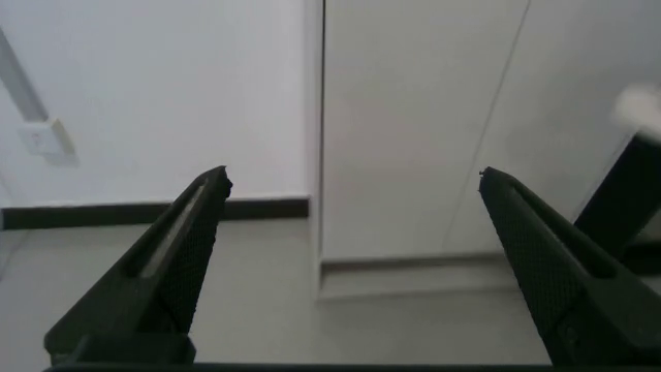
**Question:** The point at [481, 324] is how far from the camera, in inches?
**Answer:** That's 30 inches.

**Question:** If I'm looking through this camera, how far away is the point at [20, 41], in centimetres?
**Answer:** I'd say 68 centimetres.

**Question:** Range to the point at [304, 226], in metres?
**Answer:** Looks like 0.97 metres.

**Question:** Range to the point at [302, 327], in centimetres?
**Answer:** Its depth is about 75 centimetres.

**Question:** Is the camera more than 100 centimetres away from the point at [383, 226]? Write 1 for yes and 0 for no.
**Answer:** 0

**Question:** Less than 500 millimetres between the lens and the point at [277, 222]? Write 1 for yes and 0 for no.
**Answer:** 0

